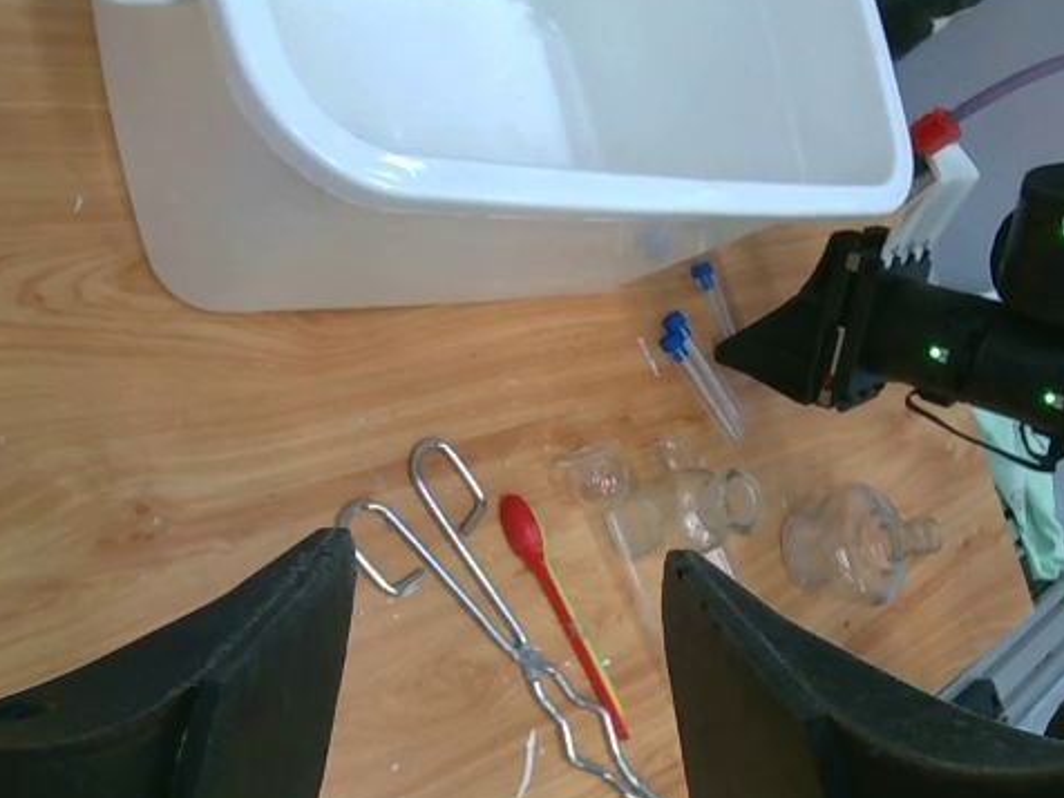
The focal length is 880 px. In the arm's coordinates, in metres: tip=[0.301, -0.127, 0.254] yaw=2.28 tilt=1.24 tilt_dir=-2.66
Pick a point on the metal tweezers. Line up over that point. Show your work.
Metal tweezers: at (510, 638)
Where the gripper would land: (163, 633)
Offset right in the picture ≈ 0.168 m
Offset up in the picture ≈ 0.010 m
Picture right, in the arm's axes = (cos(yaw), sin(yaw)) = (cos(2.28), sin(2.28)) = (-0.651, 0.759)
Picture up, in the arm's axes = (-sin(yaw), cos(yaw)) = (-0.759, -0.651)
Move = offset right × picture right + offset up × picture up = 0.168 × (-0.651, 0.759) + 0.010 × (-0.759, -0.651) = (-0.117, 0.121) m
Goal = tip + move = (0.301, -0.127) + (-0.117, 0.121) = (0.184, -0.006) m
Length of the move = √((-0.117)² + 0.121²) = 0.168 m
Lined up before the move (within 0.02 m)? 0.168 ≥ 0.02, so no
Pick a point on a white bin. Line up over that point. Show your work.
White bin: at (387, 101)
Where the gripper would land: (163, 633)
Offset right in the picture ≈ 0.072 m
Offset up in the picture ≈ 0.278 m
Picture right, in the arm's axes = (cos(yaw), sin(yaw)) = (cos(2.28), sin(2.28)) = (-0.651, 0.759)
Picture up, in the arm's axes = (-sin(yaw), cos(yaw)) = (-0.759, -0.651)
Move = offset right × picture right + offset up × picture up = 0.072 × (-0.651, 0.759) + 0.278 × (-0.759, -0.651) = (-0.258, -0.126) m
Goal = tip + move = (0.301, -0.127) + (-0.258, -0.126) = (0.043, -0.253) m
Length of the move = √((-0.258)² + (-0.126)²) = 0.287 m
Lined up before the move (within 0.02 m)? 0.287 ≥ 0.02, so no
